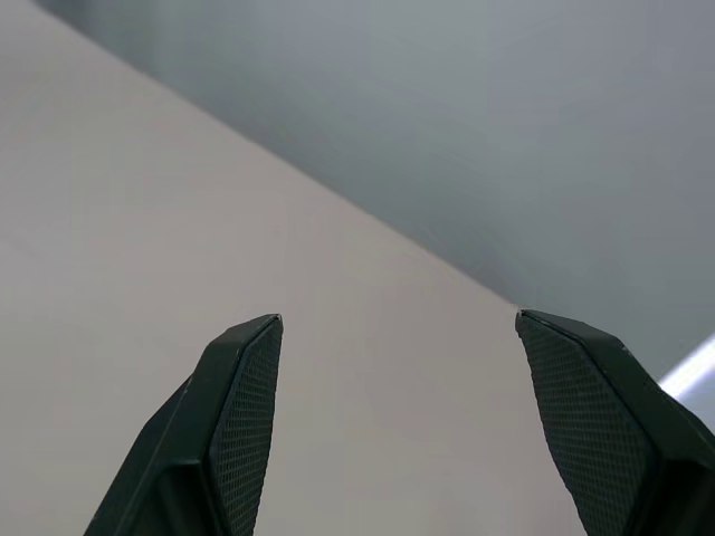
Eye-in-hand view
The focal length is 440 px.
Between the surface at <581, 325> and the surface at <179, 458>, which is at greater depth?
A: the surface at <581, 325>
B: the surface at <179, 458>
A: the surface at <581, 325>
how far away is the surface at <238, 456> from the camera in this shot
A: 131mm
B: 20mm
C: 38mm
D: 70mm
D: 70mm
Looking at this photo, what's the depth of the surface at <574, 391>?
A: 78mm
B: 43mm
A: 78mm
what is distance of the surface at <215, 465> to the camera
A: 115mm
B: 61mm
B: 61mm
